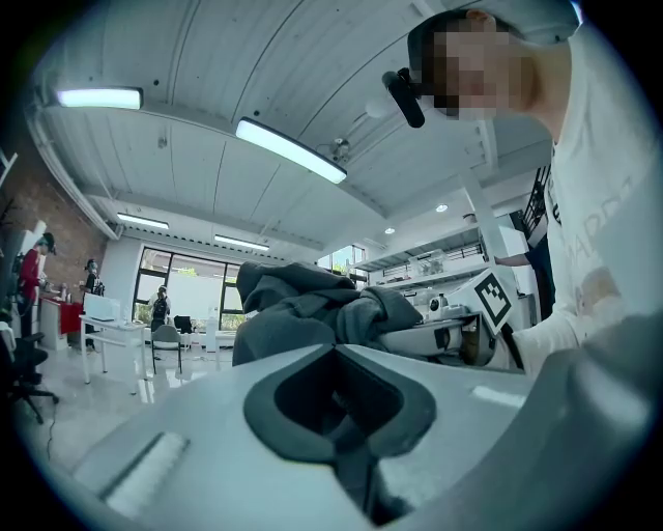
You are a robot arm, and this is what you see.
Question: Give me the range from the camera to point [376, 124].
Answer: Roughly 4.3 feet.

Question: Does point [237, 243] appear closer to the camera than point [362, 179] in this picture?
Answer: No.

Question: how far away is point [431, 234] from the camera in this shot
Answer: Roughly 19.1 feet.

